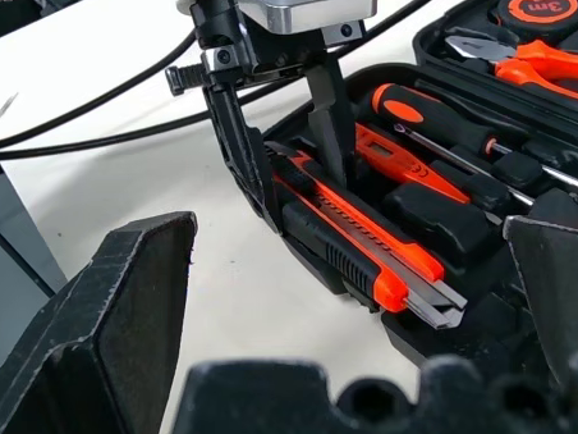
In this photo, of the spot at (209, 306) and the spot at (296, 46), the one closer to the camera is the spot at (296, 46).
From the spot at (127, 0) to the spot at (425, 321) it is 21.1 inches.
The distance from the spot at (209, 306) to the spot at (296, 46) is 5.1 inches.
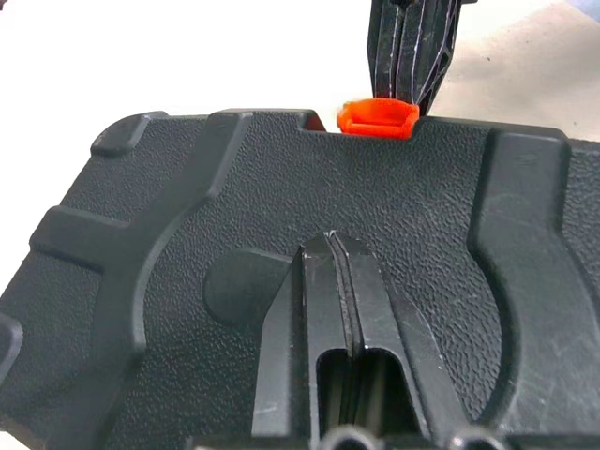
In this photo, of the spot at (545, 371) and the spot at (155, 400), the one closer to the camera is the spot at (545, 371).
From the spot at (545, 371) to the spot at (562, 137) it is 3.0 inches.
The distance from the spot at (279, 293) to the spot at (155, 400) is 3.2 inches.
